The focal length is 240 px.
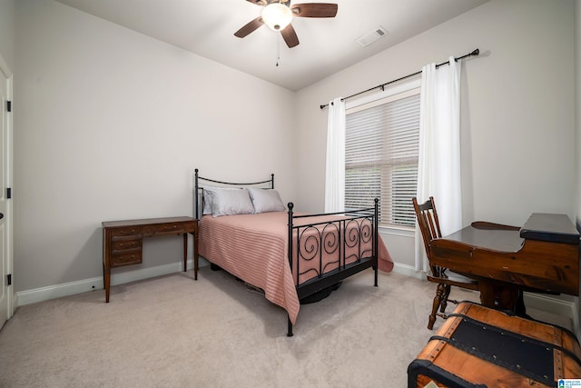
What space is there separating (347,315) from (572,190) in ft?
7.21

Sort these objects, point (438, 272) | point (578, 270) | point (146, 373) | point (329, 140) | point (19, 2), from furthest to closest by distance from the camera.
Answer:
point (329, 140) > point (19, 2) > point (438, 272) > point (146, 373) > point (578, 270)

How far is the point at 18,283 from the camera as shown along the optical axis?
2.22m

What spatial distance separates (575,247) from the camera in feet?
3.43

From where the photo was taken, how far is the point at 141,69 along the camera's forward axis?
2.89 metres

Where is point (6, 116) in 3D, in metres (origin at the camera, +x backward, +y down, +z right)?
(-1.99, -0.65, -2.39)

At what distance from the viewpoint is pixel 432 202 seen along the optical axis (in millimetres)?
2170

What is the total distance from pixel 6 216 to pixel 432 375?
10.2 feet

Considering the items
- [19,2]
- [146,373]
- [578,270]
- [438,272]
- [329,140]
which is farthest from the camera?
[329,140]

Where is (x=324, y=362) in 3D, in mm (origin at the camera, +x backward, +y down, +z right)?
(-1475, 1052, 213)

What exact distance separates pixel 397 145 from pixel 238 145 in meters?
2.35

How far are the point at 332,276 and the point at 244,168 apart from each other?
7.83 ft

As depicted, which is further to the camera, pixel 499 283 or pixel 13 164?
pixel 13 164

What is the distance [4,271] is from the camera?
193 cm

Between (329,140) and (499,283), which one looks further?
(329,140)

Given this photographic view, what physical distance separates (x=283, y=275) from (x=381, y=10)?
111 inches

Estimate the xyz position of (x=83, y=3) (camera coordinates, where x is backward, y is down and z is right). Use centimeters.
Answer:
(-241, -195, -212)

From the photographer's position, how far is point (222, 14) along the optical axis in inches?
99.7

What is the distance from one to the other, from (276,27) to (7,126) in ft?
7.97

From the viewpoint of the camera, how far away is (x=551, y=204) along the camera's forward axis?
209 cm

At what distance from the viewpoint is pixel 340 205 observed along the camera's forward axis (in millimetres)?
3656

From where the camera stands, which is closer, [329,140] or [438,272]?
[438,272]

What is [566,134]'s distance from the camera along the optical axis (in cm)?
203
